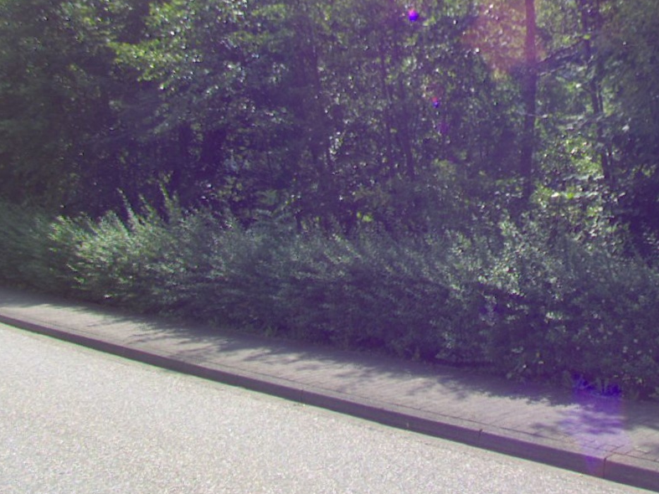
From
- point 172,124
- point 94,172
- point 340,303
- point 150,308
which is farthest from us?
point 94,172

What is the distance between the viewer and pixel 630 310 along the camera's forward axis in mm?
6468

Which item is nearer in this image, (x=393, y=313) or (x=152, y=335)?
(x=393, y=313)

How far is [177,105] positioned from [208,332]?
6.19 metres

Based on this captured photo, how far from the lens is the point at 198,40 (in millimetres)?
15965

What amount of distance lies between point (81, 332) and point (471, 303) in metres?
6.36

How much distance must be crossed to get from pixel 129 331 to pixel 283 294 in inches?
123

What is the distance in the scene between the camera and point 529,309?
7.15 metres

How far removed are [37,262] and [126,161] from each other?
595 cm

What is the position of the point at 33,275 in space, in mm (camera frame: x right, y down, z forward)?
(-5080, 444, 15579)

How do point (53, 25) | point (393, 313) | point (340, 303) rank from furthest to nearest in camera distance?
point (53, 25) → point (340, 303) → point (393, 313)

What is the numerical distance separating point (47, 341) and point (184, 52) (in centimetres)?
608

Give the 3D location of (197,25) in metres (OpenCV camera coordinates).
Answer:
(-2.25, -3.76, 14.78)

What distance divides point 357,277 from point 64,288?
754 cm

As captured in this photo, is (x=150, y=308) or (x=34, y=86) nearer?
(x=150, y=308)

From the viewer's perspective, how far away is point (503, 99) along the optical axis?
46.4 ft

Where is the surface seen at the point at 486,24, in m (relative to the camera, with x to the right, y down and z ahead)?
(1.91, -2.62, 9.84)

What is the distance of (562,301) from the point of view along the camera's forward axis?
22.9 feet

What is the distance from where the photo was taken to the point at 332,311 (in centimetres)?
931

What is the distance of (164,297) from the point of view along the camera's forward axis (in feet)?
40.4

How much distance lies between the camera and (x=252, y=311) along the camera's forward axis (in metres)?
10.4

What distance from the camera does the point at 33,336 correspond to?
12.0m

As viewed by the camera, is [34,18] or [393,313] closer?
[393,313]
